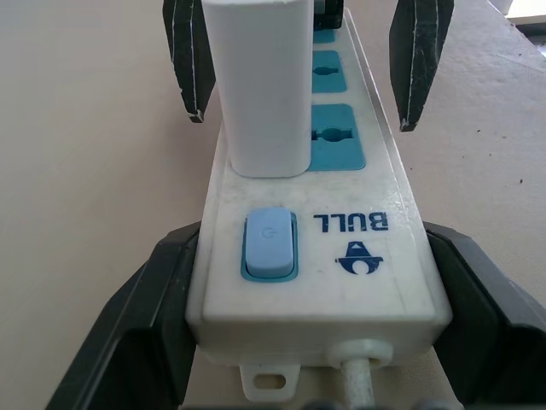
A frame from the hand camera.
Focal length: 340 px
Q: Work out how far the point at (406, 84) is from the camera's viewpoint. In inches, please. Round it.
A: Roughly 4 inches.
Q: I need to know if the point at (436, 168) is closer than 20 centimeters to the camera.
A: Yes.
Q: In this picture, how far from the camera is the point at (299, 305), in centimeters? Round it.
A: Depth: 7 centimeters.
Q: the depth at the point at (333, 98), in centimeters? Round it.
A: The camera is 12 centimeters from the point at (333, 98).
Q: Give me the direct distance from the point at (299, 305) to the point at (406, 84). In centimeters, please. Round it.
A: My estimate is 8 centimeters.
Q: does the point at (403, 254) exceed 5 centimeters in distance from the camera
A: Yes.
